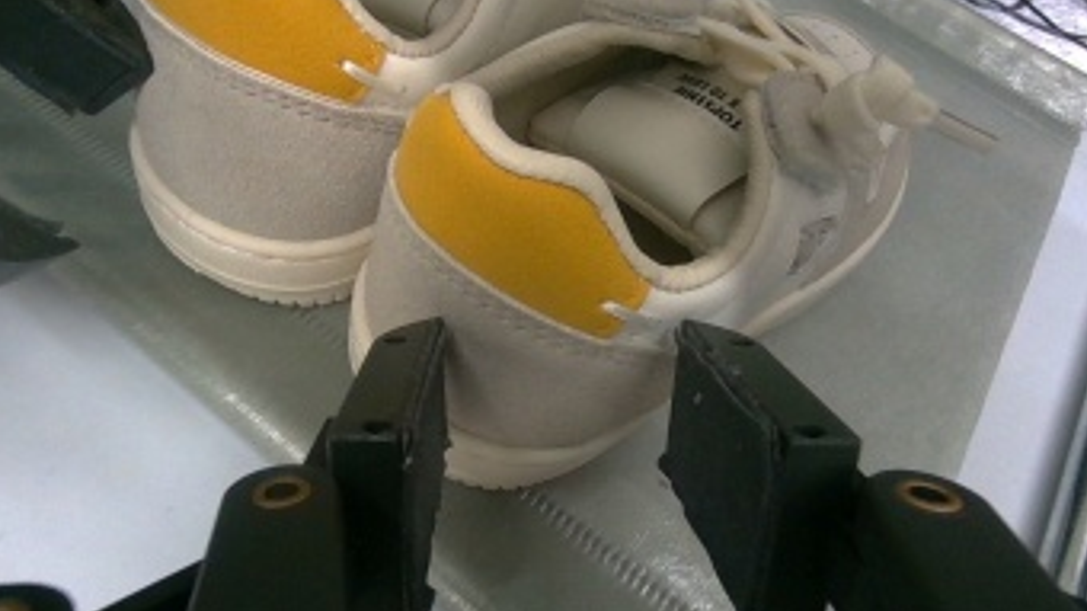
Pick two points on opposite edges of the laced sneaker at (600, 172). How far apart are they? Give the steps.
Actual size ≈ 4.6 cm
Opposite edges: (515, 52), (704, 318)
Size in pixels = √((704 − 515)² + (318 − 52)²) = 326 px
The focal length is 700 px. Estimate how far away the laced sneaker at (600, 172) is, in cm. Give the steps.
Distance = focal length × actual size / size in pixels = 700 × 4.6 / 326 = 9.9 cm
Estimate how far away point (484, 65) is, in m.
0.102
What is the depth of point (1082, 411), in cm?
17.4
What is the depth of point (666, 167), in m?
0.100
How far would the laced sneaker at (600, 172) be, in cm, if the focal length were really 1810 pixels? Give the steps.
Distance = focal length × actual size / size in pixels = 1810 × 4.6 / 326 = 25.5 cm
